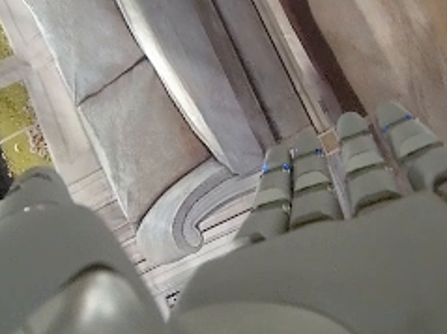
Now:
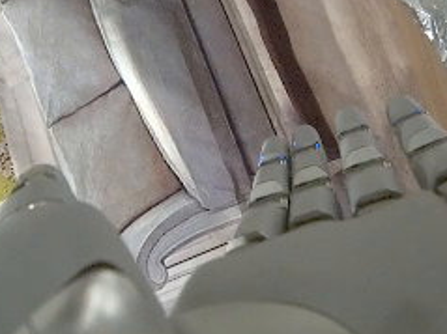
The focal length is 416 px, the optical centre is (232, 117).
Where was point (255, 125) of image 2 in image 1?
[278, 90]
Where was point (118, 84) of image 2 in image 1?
[141, 60]
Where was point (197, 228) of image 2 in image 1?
[228, 193]
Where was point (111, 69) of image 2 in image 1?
[133, 45]
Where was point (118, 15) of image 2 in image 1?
out of view
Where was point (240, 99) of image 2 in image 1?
[262, 66]
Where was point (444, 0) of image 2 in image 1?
out of view
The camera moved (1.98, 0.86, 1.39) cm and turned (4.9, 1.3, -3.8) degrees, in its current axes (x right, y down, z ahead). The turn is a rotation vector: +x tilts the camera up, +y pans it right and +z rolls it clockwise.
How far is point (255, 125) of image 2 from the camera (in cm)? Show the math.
Match in image 1: (278, 90)
Lens distortion: small
With the camera's turn undone = (278, 90) rotated by (-4.9, -1.3, 3.8) degrees = (269, 128)
Parallax in x = 269 − 255 = 14 px
Pixels from centre = 269 − 232 = 37 px
Depth = (focal length × move right − pixels from centre × move ahead) / parallax = (416 × 1.98 − 37 × 1.39) / 14 = (823.68 − 51.43) / 14 = 772.25 / 14 = 55.2 cm
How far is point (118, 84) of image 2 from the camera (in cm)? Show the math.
Match in image 1: (141, 60)
Lens distortion: small, but non-square pixels can throw off triangulation
Depth ≈ 59.2 cm
